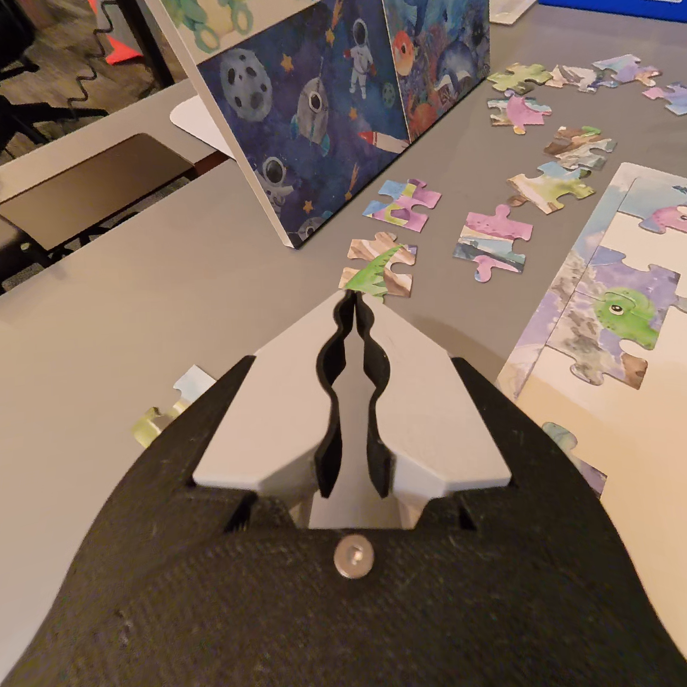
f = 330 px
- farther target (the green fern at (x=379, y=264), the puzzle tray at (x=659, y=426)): the green fern
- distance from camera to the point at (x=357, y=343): 19.8 cm
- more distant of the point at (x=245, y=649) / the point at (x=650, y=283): the point at (x=650, y=283)
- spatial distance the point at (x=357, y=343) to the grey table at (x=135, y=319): 14.8 cm
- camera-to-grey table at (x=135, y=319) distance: 22.5 cm
